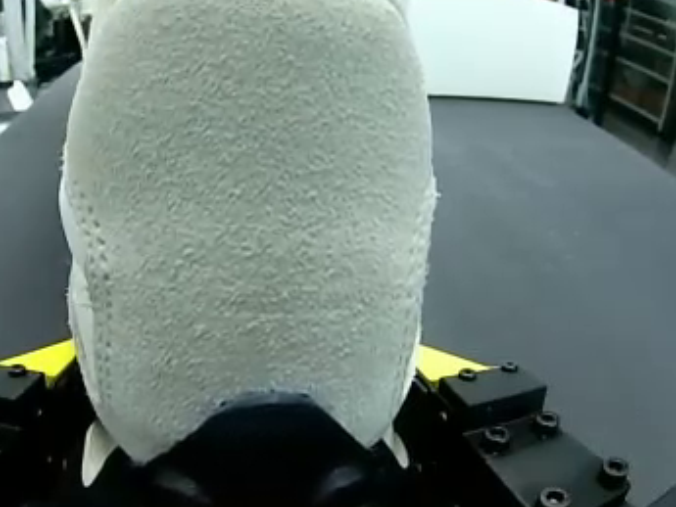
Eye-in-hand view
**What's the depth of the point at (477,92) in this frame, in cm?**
about 46.7 centimeters

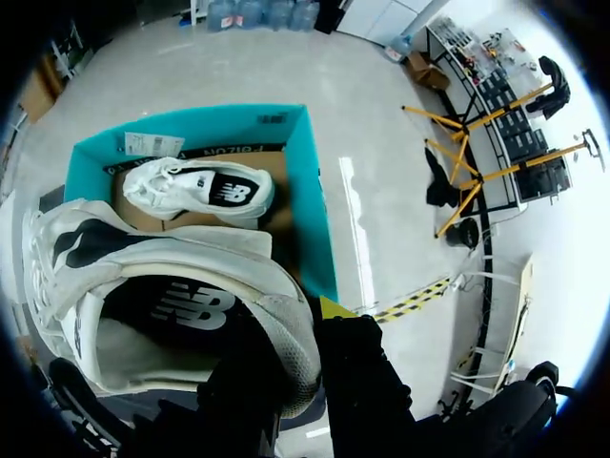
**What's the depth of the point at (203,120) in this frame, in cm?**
about 23.6 centimeters

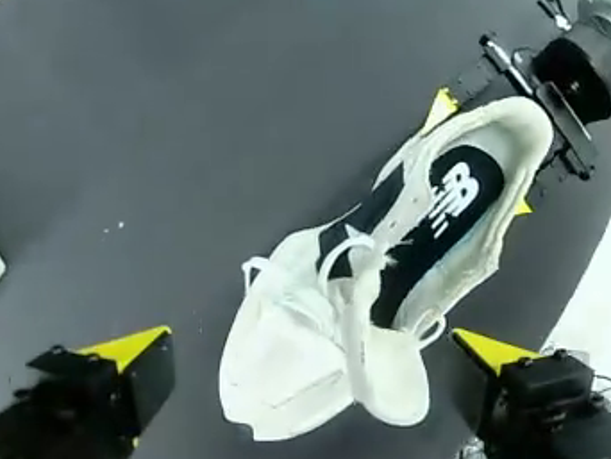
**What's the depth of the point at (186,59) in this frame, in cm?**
about 29.5 centimeters

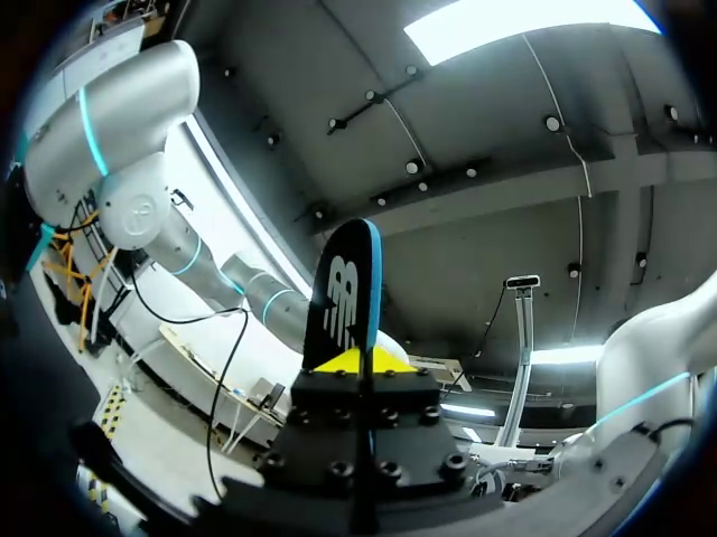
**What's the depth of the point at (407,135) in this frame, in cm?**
about 199.1 centimeters

